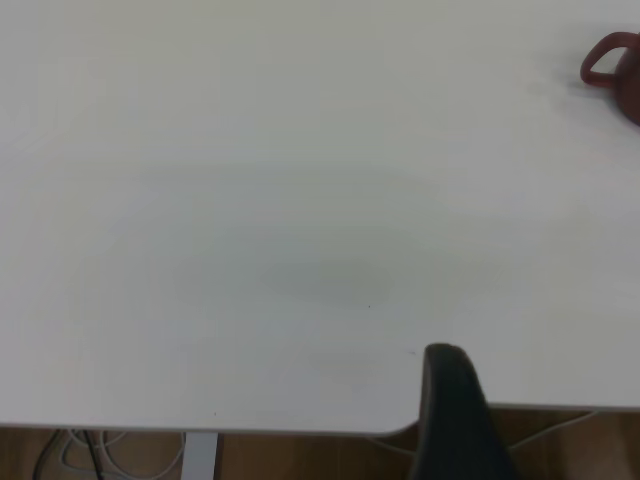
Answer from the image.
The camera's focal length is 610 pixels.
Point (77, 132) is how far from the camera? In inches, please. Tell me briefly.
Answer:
From the lens, point (77, 132) is about 22.1 inches away.
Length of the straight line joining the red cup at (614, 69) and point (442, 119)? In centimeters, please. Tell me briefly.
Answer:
The Euclidean distance from the red cup at (614, 69) to point (442, 119) measures 17.7 centimeters.
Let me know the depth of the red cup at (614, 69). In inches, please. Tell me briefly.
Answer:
The distance between the lens and the red cup at (614, 69) is 23.3 inches.
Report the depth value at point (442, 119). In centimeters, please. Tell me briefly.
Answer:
Point (442, 119) appears at a camera distance of 57.1 centimeters.
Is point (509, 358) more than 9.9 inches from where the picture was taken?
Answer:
Yes.
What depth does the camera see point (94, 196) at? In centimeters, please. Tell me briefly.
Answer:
Point (94, 196) lies at roughly 53.3 centimeters from the camera.
